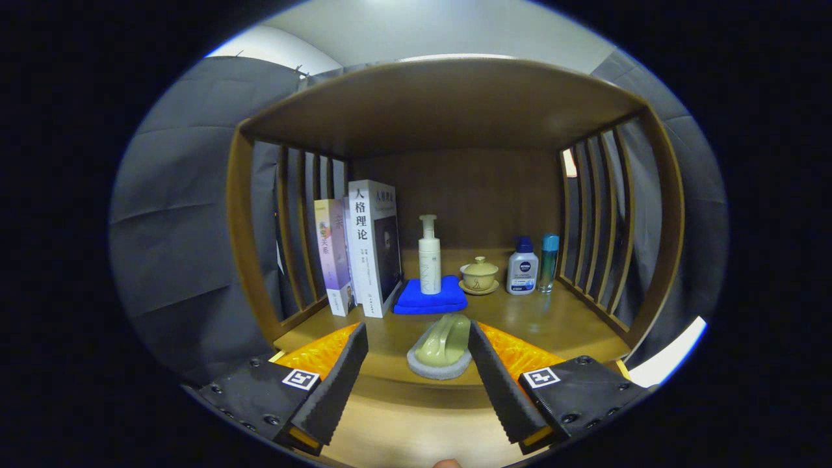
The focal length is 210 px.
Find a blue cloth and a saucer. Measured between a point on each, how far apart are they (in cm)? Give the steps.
Blue cloth: at (443, 303), depth ≈ 36.2 cm
Saucer: at (486, 291), depth ≈ 40.6 cm
Gap in the image plane ≈ 9.2 cm
Depth gap = 40.6 - 36.2 = 4.4 cm
Total distance = √(gap in the image plane² + depth gap²) = √(9.2² + 4.4²) = 10.2 cm
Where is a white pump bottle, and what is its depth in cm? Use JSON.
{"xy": [429, 242], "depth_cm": 40.2}
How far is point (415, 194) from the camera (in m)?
0.488
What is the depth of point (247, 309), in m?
0.571
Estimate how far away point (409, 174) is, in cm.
48.1
